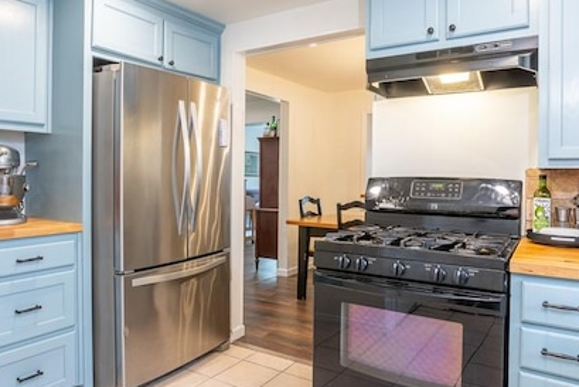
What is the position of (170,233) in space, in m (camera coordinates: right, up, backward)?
(-0.69, -0.23, -2.49)

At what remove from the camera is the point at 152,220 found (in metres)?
2.38

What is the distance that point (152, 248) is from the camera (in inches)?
93.8

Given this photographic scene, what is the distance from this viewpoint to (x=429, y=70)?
208cm

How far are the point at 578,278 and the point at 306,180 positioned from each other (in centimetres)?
426

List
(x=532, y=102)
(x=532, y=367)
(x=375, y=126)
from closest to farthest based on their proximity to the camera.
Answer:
(x=532, y=367) → (x=532, y=102) → (x=375, y=126)

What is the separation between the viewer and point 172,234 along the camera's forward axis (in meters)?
2.50

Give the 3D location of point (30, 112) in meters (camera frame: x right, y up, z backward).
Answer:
(-1.43, 0.45, -2.33)

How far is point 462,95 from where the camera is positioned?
235 centimetres

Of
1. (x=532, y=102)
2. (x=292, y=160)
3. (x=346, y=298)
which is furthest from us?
(x=292, y=160)

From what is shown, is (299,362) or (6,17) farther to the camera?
(299,362)

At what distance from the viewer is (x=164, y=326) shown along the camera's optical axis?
248cm

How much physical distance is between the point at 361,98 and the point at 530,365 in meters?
4.68

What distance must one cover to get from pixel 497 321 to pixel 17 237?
211 centimetres

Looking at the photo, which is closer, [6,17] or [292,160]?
[6,17]

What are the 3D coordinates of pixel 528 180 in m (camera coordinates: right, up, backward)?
(1.18, 0.07, -2.19)

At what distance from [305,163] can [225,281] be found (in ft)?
9.56

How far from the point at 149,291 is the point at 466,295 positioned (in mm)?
1620

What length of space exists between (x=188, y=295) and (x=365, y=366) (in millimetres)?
1221

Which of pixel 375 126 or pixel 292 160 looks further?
pixel 292 160

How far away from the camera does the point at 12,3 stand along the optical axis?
7.35 ft

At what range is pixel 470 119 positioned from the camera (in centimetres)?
233

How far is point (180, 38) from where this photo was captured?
2.80m
